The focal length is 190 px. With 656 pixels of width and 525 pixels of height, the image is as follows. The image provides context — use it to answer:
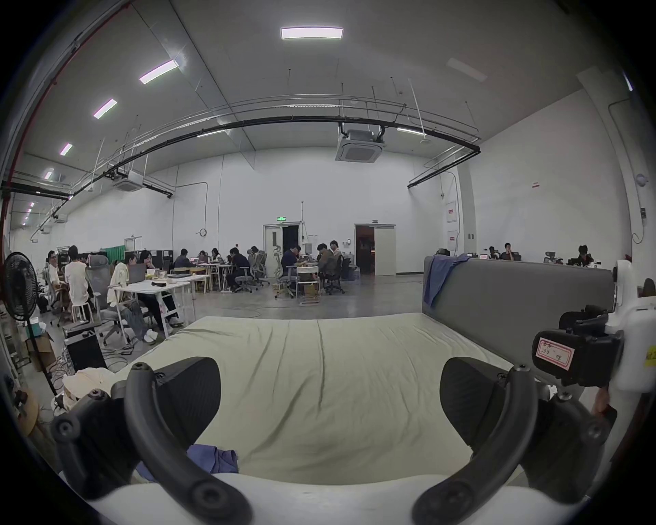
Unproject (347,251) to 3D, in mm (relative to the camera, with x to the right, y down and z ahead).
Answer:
(764, -473, 7556)

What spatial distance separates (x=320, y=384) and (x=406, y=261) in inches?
306.63

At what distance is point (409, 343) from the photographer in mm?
1059

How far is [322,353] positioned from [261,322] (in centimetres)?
68.5

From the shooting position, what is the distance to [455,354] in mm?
840

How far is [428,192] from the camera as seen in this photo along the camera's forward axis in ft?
25.124

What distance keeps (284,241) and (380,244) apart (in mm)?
3797

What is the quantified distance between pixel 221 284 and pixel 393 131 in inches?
300.34

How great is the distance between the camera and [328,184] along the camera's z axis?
7.392 metres

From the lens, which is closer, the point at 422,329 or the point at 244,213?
the point at 422,329

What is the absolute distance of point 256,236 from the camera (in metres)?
7.254

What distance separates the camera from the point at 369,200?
7.539 m

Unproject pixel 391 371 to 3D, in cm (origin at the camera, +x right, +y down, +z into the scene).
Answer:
(29.8, 50.9, 79.6)

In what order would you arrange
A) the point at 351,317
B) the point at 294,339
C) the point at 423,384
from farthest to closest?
the point at 351,317 → the point at 294,339 → the point at 423,384

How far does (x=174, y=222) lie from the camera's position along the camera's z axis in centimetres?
686.5

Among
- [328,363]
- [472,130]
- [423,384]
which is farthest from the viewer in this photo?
[472,130]

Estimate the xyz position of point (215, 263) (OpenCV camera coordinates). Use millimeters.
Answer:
(-3284, -4, 5066)

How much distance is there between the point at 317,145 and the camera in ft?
23.202

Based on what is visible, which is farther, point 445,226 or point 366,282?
point 445,226

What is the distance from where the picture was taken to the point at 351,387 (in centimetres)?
70.2

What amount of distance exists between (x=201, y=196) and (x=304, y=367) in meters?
8.826

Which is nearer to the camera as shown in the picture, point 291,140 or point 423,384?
point 423,384

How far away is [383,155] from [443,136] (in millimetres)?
4395
